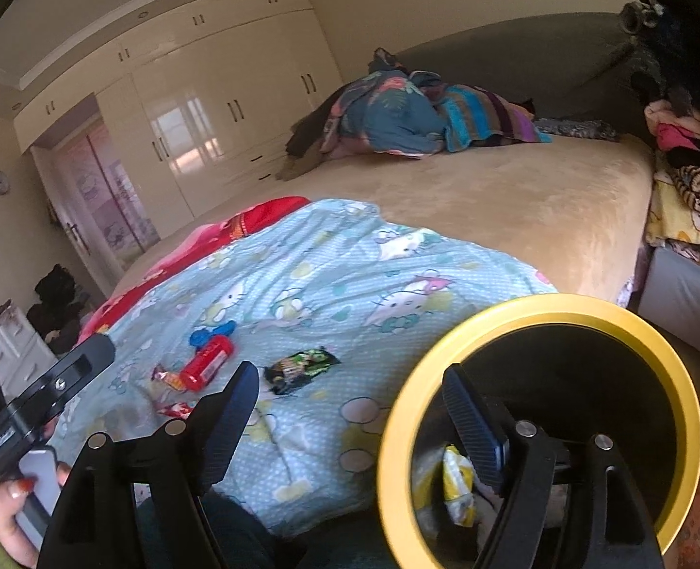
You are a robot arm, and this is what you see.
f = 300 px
| yellow-rimmed bin position in the image | (538, 323) |
| pixel (109, 173) observed depth | 247.6 centimeters |
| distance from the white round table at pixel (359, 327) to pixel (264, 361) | not in frame |
| closer: pixel (459, 300) or pixel (219, 404) | pixel (219, 404) |
